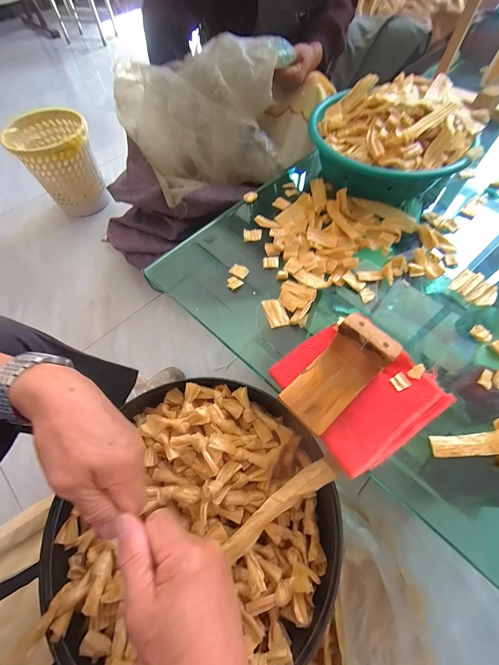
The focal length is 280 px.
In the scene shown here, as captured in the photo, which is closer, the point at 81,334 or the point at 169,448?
the point at 169,448

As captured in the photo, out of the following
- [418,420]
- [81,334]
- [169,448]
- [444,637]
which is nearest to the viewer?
[418,420]

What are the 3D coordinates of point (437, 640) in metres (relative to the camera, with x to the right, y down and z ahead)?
(0.380, 0.622, 0.561)

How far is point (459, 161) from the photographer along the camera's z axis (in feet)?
1.355

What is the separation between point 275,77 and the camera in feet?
2.002

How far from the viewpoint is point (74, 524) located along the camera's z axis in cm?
32.6

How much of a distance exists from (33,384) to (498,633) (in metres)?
0.914

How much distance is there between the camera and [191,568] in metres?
0.201

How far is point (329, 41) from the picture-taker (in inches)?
40.73

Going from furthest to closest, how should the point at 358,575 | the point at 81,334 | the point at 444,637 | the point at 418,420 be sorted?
the point at 81,334
the point at 444,637
the point at 358,575
the point at 418,420

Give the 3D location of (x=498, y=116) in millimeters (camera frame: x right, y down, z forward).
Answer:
(545, -473, 609)

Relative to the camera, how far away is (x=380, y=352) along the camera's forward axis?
26.8 centimetres

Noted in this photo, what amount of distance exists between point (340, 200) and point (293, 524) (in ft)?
1.595

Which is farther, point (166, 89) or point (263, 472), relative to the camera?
point (166, 89)

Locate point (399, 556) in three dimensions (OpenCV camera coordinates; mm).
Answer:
(295, 441, 547)

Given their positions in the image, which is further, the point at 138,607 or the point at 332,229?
the point at 332,229

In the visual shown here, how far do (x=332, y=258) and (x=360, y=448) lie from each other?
26.5 centimetres

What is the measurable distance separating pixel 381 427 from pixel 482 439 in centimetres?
10.6

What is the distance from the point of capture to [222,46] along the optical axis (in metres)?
0.606

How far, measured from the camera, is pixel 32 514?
2.058 ft

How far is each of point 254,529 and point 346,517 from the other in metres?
0.310

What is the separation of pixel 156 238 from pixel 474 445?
79.5 cm

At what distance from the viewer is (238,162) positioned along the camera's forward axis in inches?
28.12
